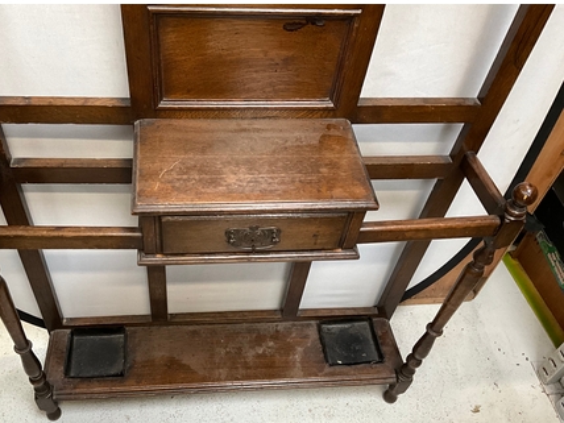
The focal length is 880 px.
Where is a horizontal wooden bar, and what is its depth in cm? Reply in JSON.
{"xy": [128, 116], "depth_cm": 166.3}
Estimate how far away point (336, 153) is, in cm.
164.8
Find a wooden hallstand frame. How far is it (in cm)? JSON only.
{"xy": [228, 100], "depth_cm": 167.5}
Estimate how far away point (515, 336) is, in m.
2.431
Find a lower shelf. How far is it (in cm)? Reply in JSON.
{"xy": [222, 360], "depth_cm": 216.5}
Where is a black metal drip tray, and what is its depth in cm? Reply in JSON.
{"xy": [349, 343], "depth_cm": 223.2}
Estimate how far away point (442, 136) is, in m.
1.807
